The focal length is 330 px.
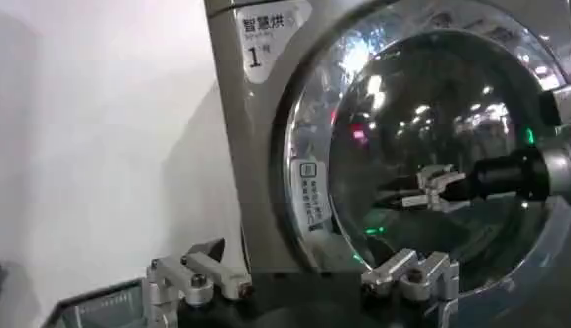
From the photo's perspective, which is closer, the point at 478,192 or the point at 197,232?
the point at 478,192

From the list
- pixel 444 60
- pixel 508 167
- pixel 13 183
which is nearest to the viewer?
pixel 508 167

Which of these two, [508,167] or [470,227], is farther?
[470,227]

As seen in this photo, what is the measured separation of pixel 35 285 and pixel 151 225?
441 mm

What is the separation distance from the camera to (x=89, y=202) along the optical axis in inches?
47.99

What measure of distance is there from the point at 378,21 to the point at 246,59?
219mm

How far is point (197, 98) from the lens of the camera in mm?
1331

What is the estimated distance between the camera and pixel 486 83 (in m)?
0.584

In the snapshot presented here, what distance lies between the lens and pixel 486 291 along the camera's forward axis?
1.844 ft

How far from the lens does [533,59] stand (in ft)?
1.881

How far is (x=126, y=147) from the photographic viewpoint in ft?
4.135

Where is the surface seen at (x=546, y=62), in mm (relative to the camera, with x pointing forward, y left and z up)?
(580, -463, 179)

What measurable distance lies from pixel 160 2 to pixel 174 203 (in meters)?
0.816

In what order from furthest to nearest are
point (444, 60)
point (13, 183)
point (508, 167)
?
point (13, 183), point (444, 60), point (508, 167)

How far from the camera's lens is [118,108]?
1.264 metres

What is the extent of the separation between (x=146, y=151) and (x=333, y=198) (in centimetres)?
98.3

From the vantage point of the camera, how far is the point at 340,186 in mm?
553

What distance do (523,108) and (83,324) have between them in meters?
1.371

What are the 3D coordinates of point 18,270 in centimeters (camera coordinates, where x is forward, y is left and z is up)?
(115.0, 95.3, -37.8)

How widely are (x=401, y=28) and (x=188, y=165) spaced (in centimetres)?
99.3

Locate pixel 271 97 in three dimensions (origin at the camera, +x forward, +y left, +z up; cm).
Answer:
(53.6, 2.4, 10.8)

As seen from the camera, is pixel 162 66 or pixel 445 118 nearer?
pixel 445 118

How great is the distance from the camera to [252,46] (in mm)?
529
